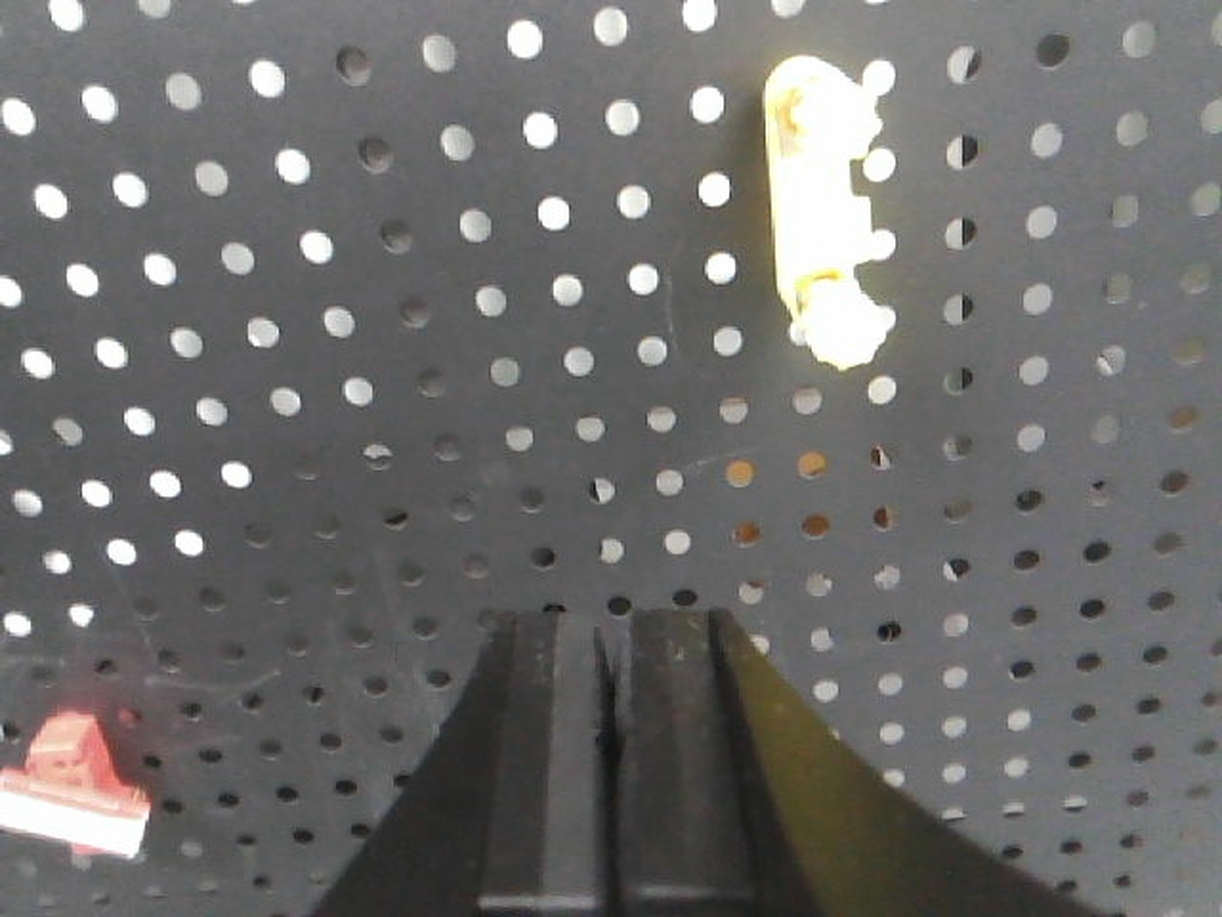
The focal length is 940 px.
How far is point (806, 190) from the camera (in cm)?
17.3
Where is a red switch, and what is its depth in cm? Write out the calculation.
Pixel: (75, 788)
Edge pixels: (23, 764), (150, 804)
Apparent span = sqrt((150 - 23)^2 + (804 - 764)^2) = 133 px
Real span ≈ 3.2 cm
Depth = focal length * real span / apparent span = 940 * 3.2 / 133 = 22.6 cm
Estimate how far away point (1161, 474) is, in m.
0.211
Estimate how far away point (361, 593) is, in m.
0.226
